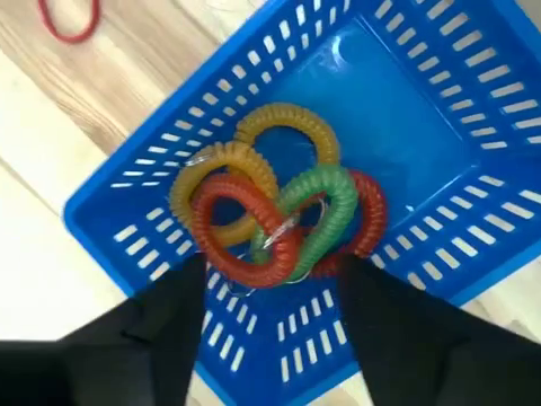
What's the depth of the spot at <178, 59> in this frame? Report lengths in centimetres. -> Measured from the camera, the spot at <178, 59> is 17.1 centimetres away.
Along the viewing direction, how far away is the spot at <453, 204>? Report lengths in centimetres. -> Seen from the camera, the spot at <453, 204> lies at a depth of 16.4 centimetres.
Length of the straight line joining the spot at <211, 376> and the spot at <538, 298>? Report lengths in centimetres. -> A string stretched from the spot at <211, 376> to the spot at <538, 298> would measure 15.6 centimetres.
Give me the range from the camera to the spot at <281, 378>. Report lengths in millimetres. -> From the viewpoint of this photo, the spot at <281, 378> is 148 millimetres away.
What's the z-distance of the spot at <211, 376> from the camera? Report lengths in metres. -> The spot at <211, 376> appears at a camera distance of 0.135 metres.
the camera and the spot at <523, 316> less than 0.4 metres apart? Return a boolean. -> True
